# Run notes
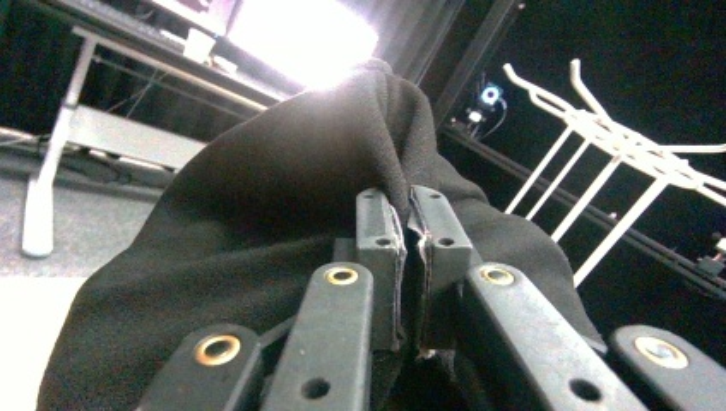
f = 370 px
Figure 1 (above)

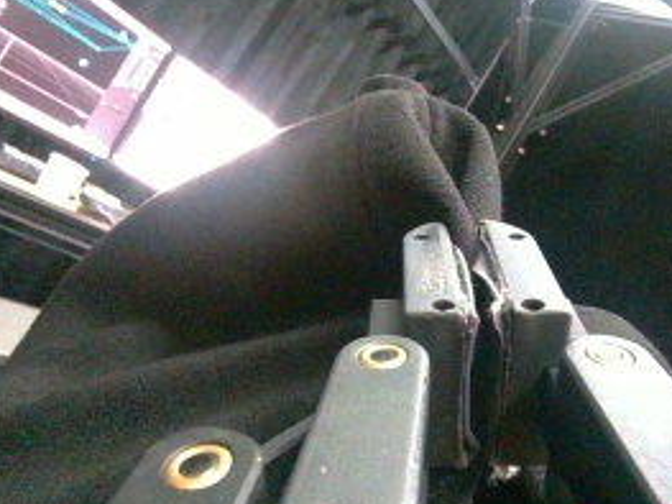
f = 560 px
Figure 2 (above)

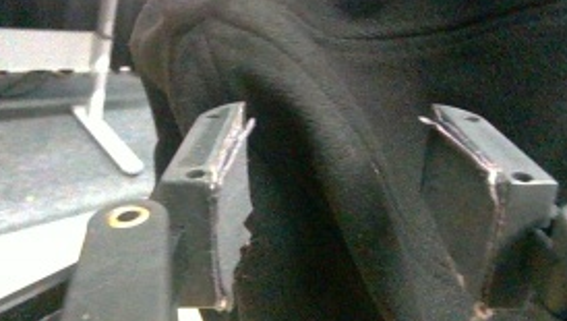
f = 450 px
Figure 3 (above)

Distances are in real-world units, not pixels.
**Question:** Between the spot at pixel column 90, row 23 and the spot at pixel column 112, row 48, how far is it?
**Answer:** ~0.15 meters.

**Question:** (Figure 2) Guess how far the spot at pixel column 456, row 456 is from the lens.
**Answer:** ~0.08 meters.

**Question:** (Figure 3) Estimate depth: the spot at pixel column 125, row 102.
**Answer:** ~2.14 meters.

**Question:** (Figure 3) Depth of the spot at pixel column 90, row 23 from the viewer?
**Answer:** ~1.91 meters.

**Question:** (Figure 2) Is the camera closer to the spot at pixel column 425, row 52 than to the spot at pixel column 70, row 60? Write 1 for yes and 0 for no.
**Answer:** 0

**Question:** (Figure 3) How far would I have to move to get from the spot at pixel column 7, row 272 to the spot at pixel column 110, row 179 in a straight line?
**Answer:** ~0.52 meters.

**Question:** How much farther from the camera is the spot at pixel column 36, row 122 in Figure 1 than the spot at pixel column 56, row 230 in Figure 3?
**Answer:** 0.37 meters.

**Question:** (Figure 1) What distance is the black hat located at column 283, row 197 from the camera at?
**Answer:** ~0.14 meters.

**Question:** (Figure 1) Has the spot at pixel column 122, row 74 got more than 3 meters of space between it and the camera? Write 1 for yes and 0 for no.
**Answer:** 0

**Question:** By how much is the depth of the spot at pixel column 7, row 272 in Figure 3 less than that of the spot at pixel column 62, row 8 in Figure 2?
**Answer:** 0.24 meters.

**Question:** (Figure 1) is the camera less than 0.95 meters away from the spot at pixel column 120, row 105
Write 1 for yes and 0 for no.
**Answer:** 0

